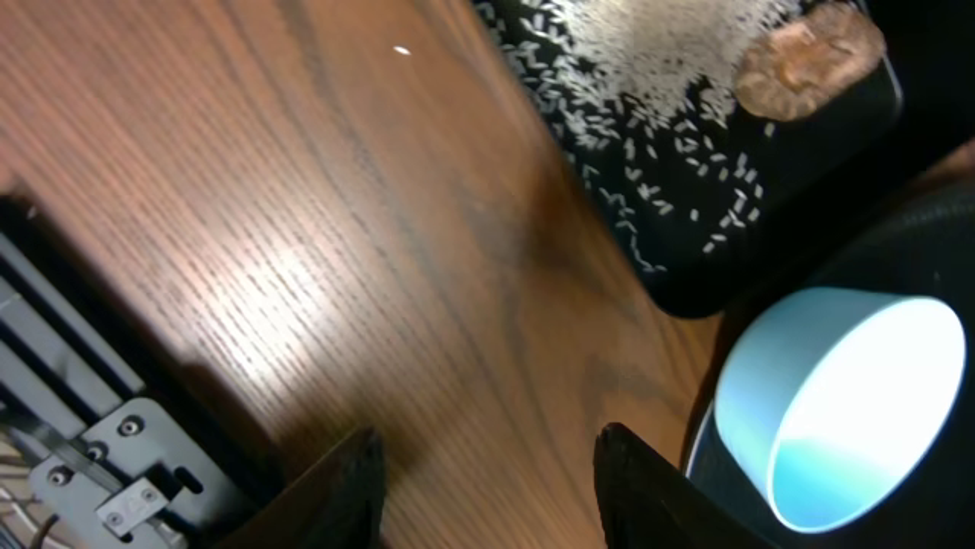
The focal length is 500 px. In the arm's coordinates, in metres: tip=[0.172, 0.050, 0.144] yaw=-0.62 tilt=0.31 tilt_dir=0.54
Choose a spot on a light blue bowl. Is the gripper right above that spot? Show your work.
Light blue bowl: at (841, 380)
Spot straight below the gripper: (449, 288)
Error right in the picture ~ 0.211 m
Error up in the picture ~ -0.051 m
Picture right, in the arm's axes = (cos(yaw), sin(yaw)) = (cos(-0.62), sin(-0.62)) = (0.814, -0.581)
Picture up, in the arm's axes = (-sin(yaw), cos(yaw)) = (0.581, 0.814)
Move = error right * picture right + error up * picture up = 0.211 * (0.814, -0.581) + (-0.051) * (0.581, 0.814) = (0.142, -0.164) m
Target = tip + move = (0.172, 0.050) + (0.142, -0.164) = (0.314, -0.114) m
Length of the move = sqrt(0.142**2 + (-0.164)**2) = 0.217 m
Lined up (within 0.02 m)? 0.217 >= 0.02, so no
